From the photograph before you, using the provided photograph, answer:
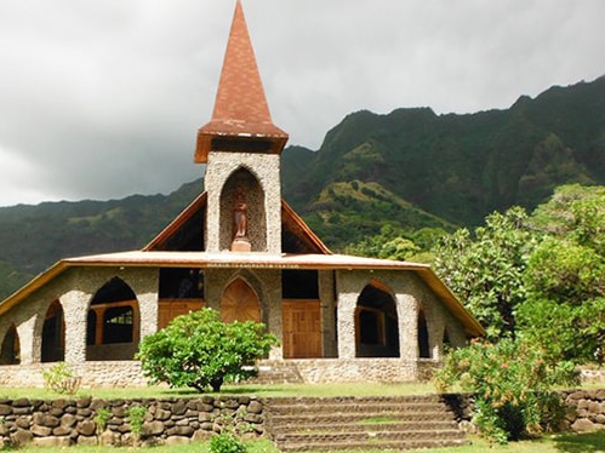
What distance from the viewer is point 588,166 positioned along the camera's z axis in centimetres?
7570

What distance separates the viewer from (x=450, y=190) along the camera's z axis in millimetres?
79350

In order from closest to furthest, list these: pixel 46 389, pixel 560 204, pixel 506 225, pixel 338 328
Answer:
1. pixel 46 389
2. pixel 338 328
3. pixel 506 225
4. pixel 560 204

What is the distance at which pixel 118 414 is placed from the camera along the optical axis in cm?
1013

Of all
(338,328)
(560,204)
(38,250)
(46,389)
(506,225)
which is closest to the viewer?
(46,389)

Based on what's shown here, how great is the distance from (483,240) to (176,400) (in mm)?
16479

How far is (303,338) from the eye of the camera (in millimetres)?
20099

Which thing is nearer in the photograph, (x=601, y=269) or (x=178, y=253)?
(x=601, y=269)

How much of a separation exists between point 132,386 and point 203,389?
4.79 m

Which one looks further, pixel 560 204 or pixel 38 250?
pixel 38 250

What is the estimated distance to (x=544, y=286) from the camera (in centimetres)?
1000

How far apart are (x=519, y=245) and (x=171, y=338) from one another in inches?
608

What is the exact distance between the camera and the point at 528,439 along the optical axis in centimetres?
1078

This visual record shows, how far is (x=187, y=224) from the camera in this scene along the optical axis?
70.3 feet

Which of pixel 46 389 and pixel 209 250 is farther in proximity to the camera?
pixel 209 250

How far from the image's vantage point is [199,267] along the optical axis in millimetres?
17837

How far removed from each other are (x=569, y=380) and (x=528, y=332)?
2.09 metres

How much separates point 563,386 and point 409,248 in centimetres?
2465

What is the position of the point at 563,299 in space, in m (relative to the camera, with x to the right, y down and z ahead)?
(4.26, 1.20, 9.91)

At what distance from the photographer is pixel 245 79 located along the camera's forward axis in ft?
74.8

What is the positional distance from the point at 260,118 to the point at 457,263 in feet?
31.9

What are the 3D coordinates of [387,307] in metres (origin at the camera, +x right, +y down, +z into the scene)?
(3.17, 3.02, 22.60)

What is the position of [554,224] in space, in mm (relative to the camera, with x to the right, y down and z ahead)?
(12211, -83, 29405)
